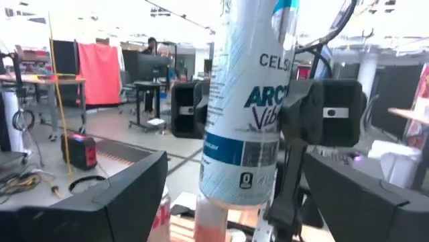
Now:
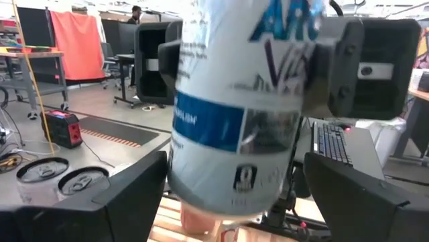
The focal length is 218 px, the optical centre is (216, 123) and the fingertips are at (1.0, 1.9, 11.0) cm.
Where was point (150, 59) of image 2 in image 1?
[182, 106]
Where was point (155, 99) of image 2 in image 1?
[186, 136]
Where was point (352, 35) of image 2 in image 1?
[315, 92]
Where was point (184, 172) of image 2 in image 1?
[211, 178]
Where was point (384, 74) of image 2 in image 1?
[343, 114]
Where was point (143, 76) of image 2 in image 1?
[177, 118]
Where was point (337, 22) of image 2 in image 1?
[306, 83]
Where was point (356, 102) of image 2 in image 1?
[324, 134]
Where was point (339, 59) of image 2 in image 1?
[308, 107]
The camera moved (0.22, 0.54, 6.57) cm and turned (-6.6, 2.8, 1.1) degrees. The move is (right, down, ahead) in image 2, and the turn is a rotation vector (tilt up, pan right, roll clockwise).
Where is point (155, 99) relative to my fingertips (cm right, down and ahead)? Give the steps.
Match in image 1: (186, 136)
Lens distortion: small
With the camera's turn undone = (186, 136) rotated by (6.6, -2.8, -1.1) degrees = (175, 112)
Disparity in x = 175 - 155 = 20 px
Pixels from centre = 175 - 216 = -41 px
Depth = (focal length × move right - pixels from centre × move ahead) / disparity = (218 × 0.22 - (-41) × 6.57) / 20 = (47.96 - (-269.37)) / 20 = 317.33 / 20 = 15.9 cm
Right of the camera = (x - centre x) × depth / focal length = (155 - 216) × 15.9 / 218 = -4.4 cm
Down from the camera = (y - centre y) × depth / focal length = (99 - 123) × 15.9 / 218 = -1.8 cm
From the fingertips = (right, down, depth) - fingertips = (-4.4, -1.8, 15.9) - (1.0, 1.9, 11.0) = (-5.4, -3.7, 4.9) cm
Between the fingers? no
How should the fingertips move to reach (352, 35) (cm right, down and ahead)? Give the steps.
Match in image 1: (315, 92)
Lens distortion: small
With the camera's turn undone = (315, 92) rotated by (6.6, -2.8, -1.1) degrees = (304, 65)
Disparity in x = 304 - 352 = -48 px
Pixels from centre = 304 - 216 = 88 px
Depth = (focal length × move right - pixels from centre × move ahead) / disparity = (218 × 0.22 - 88 × 6.57) / (-48) = (47.96 - 578.16) / (-48) = -530.2 / (-48) = 11.0 cm
Right of the camera = (x - centre x) × depth / focal length = (352 - 216) × 11.0 / 218 = 6.9 cm
Down from the camera = (y - centre y) × depth / focal length = (35 - 123) × 11.0 / 218 = -4.4 cm
From the fingertips = (right, down, depth) - fingertips = (6.9, -4.4, 11.0) - (1.0, 1.9, 11.0) = (5.9, -6.3, 0.0) cm
Between the fingers? no
